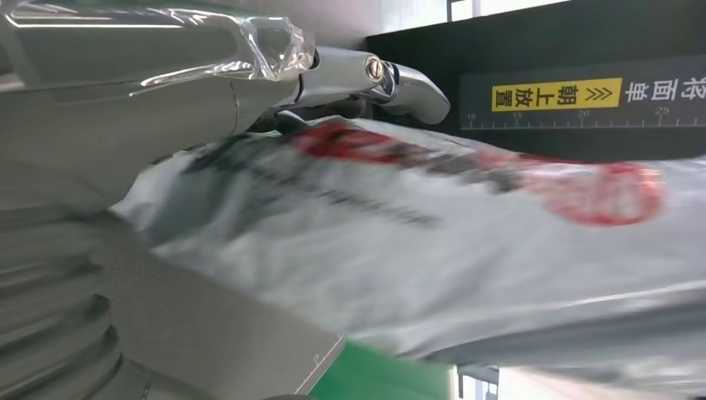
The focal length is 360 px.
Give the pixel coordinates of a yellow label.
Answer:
(557,94)

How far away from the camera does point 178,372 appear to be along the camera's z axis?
0.674ft

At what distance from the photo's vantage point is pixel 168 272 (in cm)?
19.7

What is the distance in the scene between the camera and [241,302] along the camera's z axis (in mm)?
244
